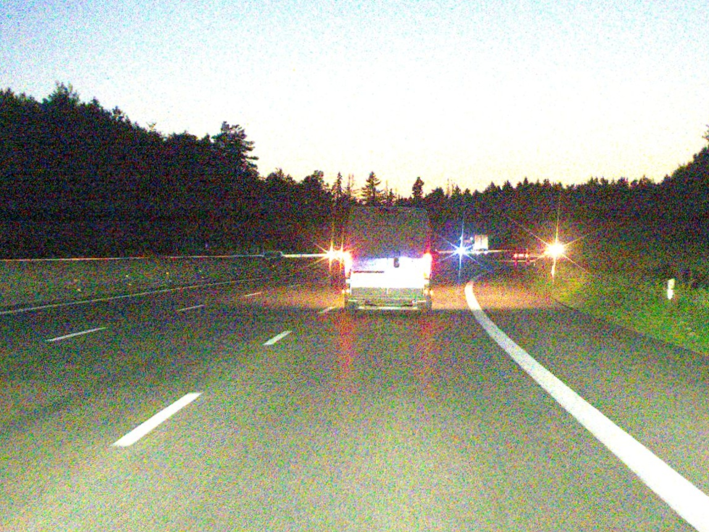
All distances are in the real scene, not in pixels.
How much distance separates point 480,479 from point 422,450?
1.98 m

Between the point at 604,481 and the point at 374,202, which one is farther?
the point at 374,202

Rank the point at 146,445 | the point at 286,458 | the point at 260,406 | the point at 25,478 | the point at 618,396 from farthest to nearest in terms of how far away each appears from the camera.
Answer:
the point at 618,396, the point at 260,406, the point at 146,445, the point at 286,458, the point at 25,478

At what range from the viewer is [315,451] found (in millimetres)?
16020

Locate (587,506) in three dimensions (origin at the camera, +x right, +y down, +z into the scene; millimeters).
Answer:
(1401, 1437, 12680)

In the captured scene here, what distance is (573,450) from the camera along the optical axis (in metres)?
16.2

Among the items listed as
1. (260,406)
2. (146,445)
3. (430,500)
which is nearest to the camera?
(430,500)

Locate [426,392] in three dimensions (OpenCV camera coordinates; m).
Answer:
(0.76, 1.34, 22.49)

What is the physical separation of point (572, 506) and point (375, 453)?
3.17 metres

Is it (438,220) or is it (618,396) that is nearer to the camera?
(618,396)

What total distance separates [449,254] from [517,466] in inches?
1255

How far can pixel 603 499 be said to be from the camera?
13.0 m

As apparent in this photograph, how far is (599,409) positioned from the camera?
2023 cm

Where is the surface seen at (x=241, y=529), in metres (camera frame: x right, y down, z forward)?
(-0.62, 1.42, 11.53)

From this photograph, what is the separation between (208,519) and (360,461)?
3547 mm

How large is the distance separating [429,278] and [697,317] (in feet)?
33.4

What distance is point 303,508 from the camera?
1245 centimetres

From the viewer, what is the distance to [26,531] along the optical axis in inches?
450

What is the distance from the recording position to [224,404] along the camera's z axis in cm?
2041

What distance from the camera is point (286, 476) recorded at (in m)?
14.2

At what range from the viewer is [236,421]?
18.5 m

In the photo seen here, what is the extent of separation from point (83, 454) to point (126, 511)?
11.5 ft

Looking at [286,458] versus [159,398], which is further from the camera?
[159,398]
